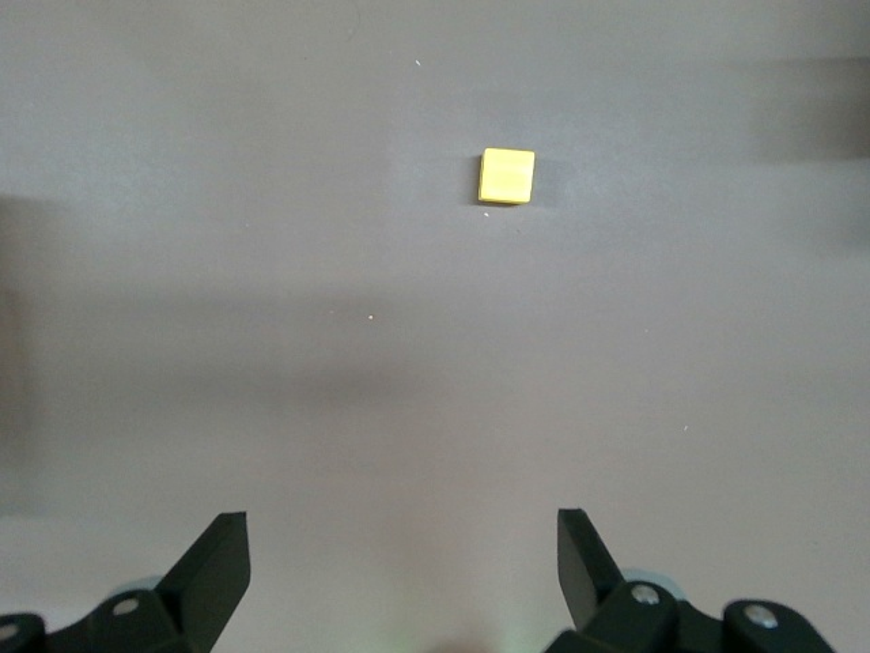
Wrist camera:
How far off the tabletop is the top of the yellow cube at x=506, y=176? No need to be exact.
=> 49 mm
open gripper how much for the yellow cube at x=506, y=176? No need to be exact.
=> 51 mm
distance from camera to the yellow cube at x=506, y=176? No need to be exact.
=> 517 mm
